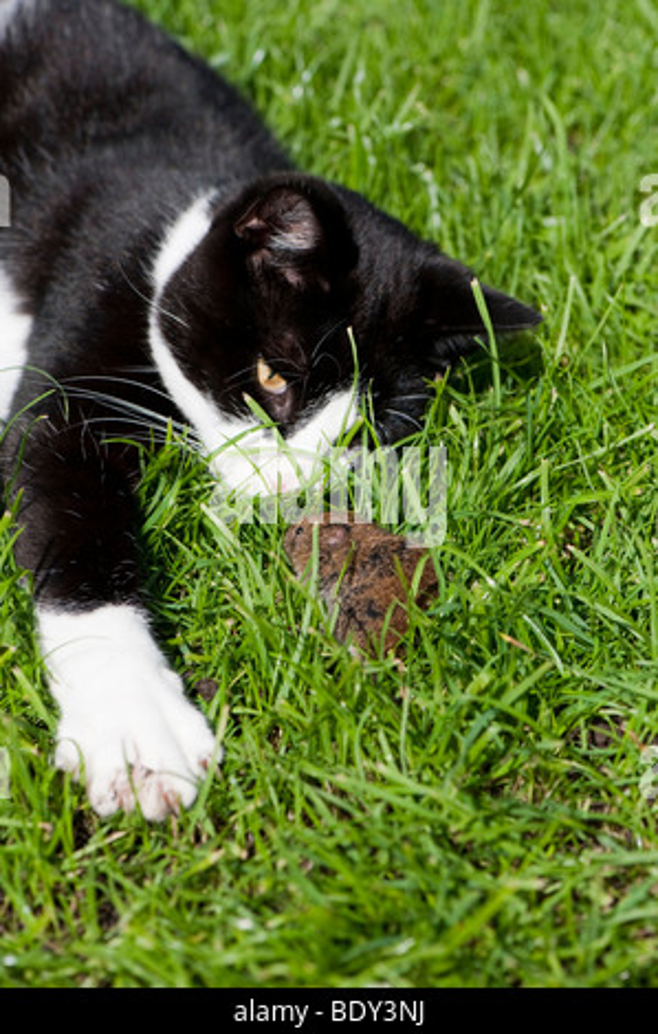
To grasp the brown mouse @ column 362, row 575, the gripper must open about 40 mm.
